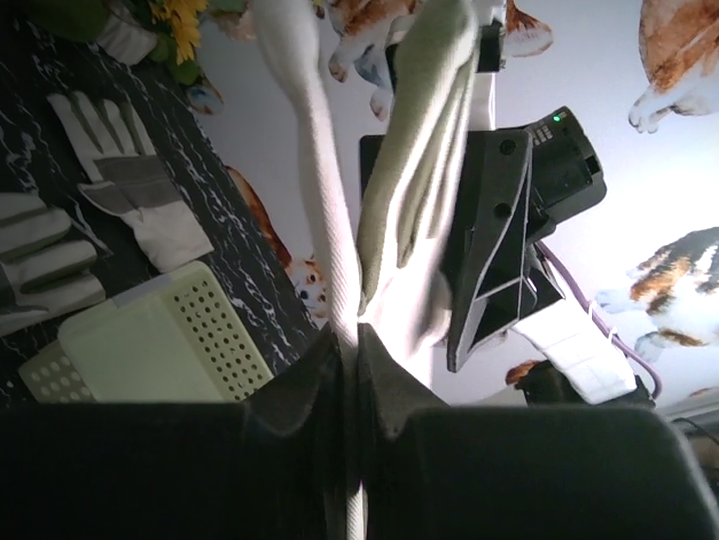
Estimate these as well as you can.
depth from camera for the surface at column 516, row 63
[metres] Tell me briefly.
That's 0.723 m.
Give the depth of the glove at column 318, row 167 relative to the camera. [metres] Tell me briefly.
It's about 0.118 m away.
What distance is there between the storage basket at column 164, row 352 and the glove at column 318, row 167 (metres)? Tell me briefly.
Straight line: 0.481 m.
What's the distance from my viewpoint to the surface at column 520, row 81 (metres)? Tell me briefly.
About 0.729 m.
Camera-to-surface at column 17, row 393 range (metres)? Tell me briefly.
0.377 m from the camera.
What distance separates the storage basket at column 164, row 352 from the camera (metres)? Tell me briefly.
I'd say 0.527 m.
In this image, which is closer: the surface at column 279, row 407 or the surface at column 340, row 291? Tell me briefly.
The surface at column 279, row 407.
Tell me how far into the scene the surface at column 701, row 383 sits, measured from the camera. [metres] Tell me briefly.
It's 0.795 m away.
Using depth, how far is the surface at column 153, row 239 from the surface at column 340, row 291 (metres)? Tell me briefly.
About 0.528 m, straight-line.
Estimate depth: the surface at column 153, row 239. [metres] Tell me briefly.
About 0.577 m.
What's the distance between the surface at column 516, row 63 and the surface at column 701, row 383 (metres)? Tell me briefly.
Around 0.642 m, point to point.
